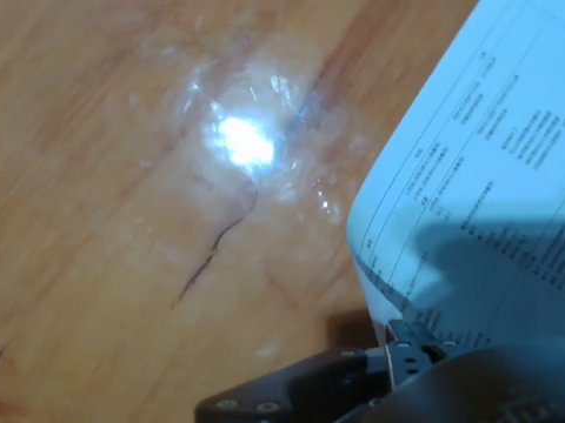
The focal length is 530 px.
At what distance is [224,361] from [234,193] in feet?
0.31

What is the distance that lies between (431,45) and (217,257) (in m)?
0.17

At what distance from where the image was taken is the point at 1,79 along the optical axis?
0.31 meters

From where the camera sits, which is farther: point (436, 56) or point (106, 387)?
point (106, 387)

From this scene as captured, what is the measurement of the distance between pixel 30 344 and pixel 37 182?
0.09 m

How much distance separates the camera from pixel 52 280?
0.31 m

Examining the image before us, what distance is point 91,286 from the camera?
310 mm

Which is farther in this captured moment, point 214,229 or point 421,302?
point 214,229

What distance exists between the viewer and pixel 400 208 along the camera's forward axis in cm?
27.5

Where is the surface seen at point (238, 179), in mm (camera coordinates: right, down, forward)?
(-25, -18, 301)

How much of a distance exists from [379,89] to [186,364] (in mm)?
189

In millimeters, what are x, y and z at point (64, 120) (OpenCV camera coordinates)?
(-122, -51, 308)

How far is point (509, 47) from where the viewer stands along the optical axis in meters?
0.28

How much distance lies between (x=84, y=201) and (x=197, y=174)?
0.215 feet

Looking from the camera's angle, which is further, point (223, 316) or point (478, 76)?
point (223, 316)

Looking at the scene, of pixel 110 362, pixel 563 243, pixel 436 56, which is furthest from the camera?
pixel 110 362

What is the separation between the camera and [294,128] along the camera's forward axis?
0.974 ft

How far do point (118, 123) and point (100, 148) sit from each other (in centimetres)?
1.7

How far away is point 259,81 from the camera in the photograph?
0.30m

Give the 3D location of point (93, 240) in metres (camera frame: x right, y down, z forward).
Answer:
(-0.106, 0.016, 0.309)

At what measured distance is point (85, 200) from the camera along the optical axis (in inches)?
12.14

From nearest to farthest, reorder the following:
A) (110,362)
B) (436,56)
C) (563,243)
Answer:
(563,243), (436,56), (110,362)

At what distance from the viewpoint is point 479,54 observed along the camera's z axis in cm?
28.4
